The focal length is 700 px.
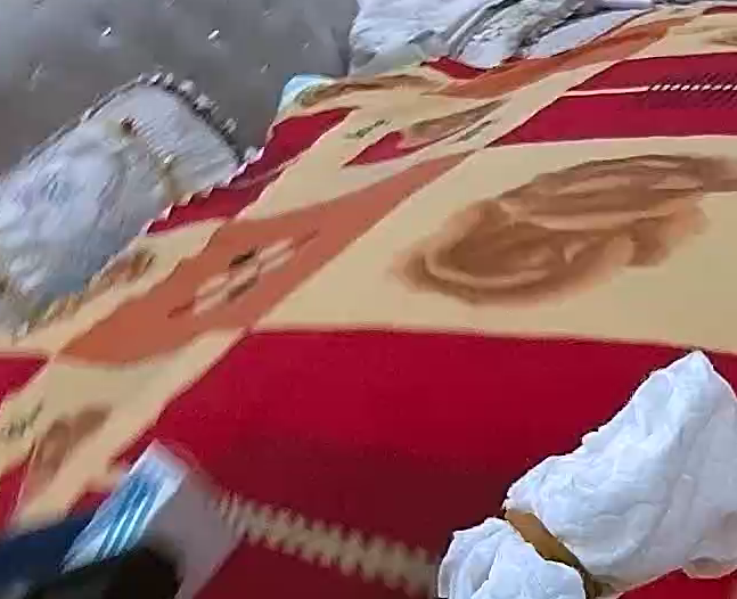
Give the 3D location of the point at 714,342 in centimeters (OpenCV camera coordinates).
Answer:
(13.7, 1.4, 25.6)

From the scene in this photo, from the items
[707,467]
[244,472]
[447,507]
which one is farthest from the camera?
[244,472]

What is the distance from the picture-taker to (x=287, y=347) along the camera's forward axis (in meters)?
0.384

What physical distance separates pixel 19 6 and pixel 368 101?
2.408 ft

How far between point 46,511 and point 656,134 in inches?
18.52

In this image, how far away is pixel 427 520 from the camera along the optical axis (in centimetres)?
23.3

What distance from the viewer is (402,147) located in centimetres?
74.1

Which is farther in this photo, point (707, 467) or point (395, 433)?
point (395, 433)

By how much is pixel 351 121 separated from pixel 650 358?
27.25 inches

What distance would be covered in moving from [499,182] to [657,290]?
20.0 cm

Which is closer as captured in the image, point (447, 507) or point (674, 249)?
point (447, 507)

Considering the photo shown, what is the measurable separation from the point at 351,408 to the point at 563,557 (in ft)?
0.698

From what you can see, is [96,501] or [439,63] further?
[439,63]

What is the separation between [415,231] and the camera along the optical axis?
458 mm

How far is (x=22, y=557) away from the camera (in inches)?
6.67

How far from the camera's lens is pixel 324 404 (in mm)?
321

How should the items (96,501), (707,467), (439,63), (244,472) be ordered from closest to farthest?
(707,467)
(244,472)
(96,501)
(439,63)

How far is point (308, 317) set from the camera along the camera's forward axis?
40.9 centimetres

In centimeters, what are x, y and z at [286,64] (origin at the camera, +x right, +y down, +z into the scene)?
(-19.3, -51.9, 148.5)

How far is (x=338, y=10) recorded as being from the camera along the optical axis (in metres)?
1.658

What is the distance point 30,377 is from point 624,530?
675 mm

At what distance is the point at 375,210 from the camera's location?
21.12 inches

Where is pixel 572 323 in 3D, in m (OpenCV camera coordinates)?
(0.090, 0.010, 0.304)
